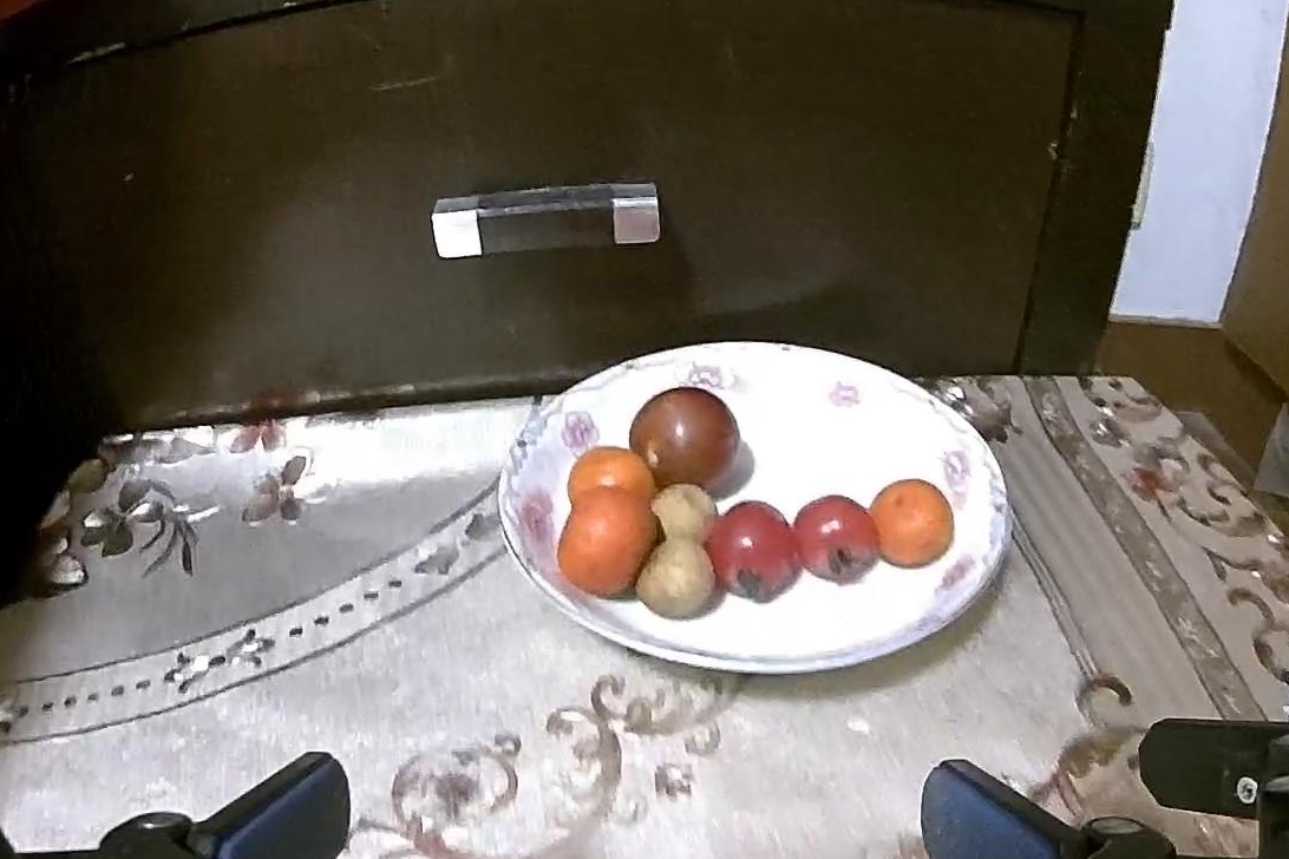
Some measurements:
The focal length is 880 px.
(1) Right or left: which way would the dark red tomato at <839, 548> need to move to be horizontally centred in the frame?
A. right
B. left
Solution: B
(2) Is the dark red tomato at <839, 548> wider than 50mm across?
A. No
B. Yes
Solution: A
